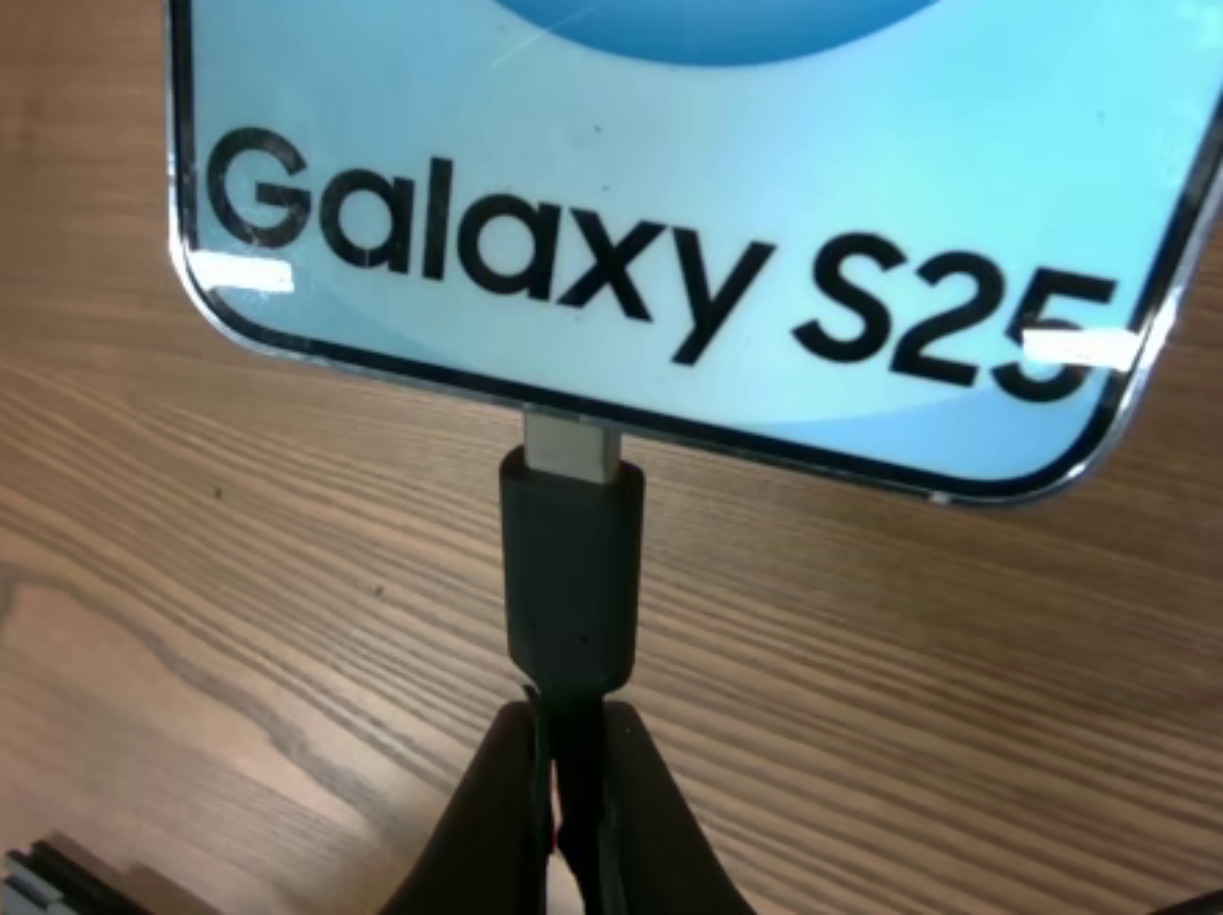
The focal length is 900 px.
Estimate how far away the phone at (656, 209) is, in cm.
5.7
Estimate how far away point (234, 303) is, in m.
0.066
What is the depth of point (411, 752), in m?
0.370
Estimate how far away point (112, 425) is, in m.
0.466
